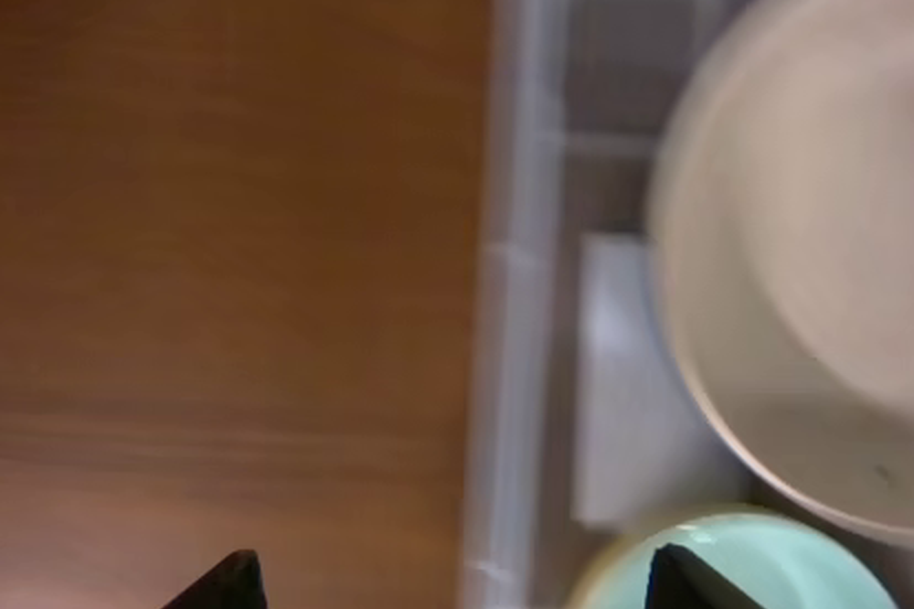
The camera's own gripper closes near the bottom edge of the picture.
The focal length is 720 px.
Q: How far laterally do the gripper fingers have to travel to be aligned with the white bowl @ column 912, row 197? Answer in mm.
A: right by 177
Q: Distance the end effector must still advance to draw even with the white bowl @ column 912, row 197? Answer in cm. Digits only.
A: 20.6
